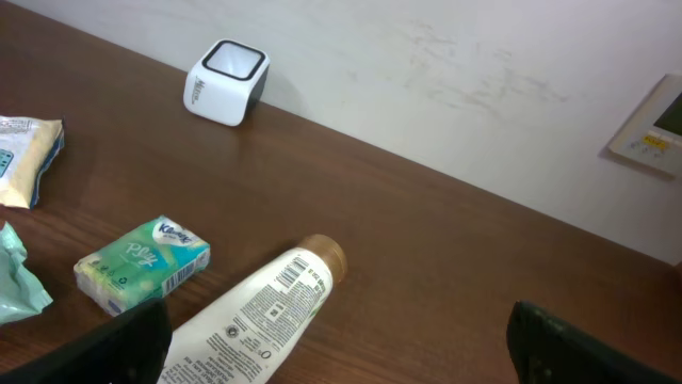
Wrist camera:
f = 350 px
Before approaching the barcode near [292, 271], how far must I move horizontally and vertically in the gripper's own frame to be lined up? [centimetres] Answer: Left 3.4 centimetres / down 8.8 centimetres.
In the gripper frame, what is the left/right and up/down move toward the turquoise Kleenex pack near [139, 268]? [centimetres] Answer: Left 13.7 centimetres / down 7.5 centimetres.
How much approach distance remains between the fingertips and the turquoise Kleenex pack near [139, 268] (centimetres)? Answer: ~11.9 centimetres.
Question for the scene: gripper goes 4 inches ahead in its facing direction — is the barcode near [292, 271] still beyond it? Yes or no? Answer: Yes.
